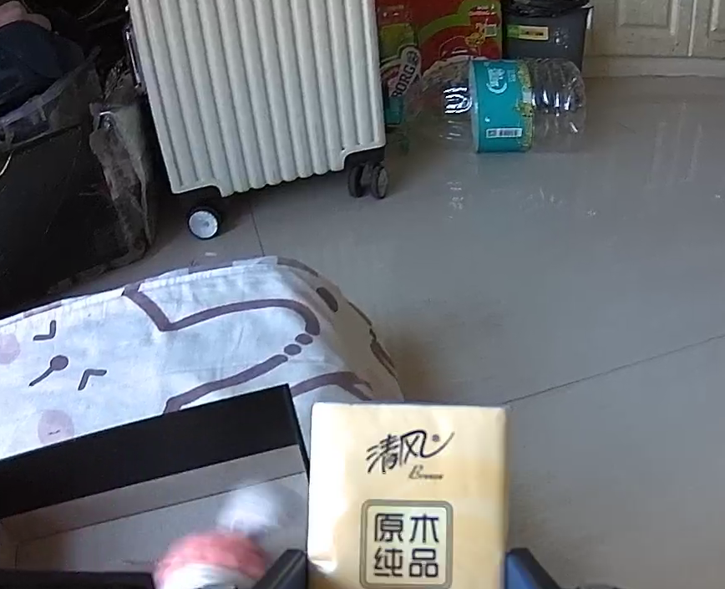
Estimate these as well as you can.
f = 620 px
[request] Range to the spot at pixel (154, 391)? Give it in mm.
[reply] The camera is 429 mm from the spot at pixel (154, 391).
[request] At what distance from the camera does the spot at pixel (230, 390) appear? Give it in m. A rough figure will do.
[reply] 0.42 m or so.
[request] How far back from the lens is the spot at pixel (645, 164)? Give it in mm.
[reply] Estimated at 1072 mm.
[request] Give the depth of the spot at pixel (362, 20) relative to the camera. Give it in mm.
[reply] Roughly 863 mm.
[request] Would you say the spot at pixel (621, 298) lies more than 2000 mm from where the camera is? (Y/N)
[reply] N
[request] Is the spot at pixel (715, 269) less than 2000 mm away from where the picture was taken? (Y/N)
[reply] Y
